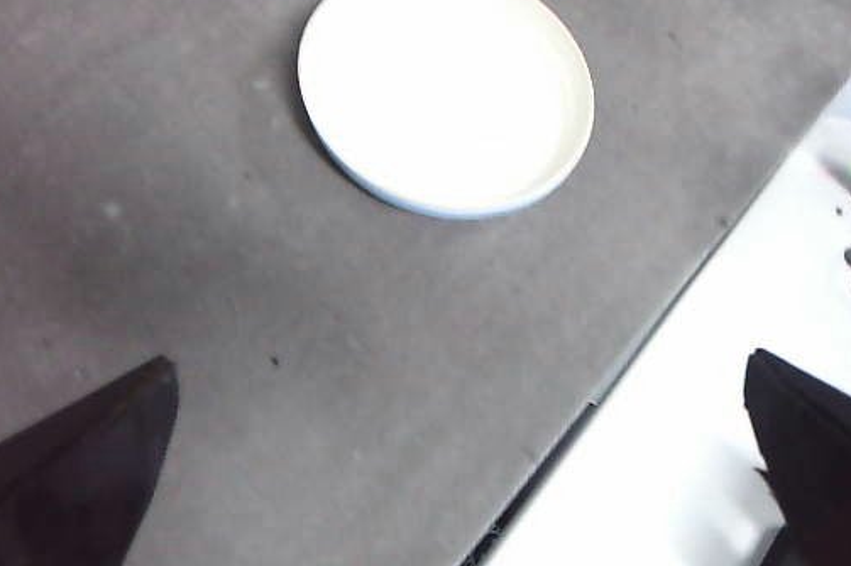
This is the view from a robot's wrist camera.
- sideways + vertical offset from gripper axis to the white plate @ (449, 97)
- left: 1.2 centimetres, down: 5.6 centimetres
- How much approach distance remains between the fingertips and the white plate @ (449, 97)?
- approx. 42.3 centimetres
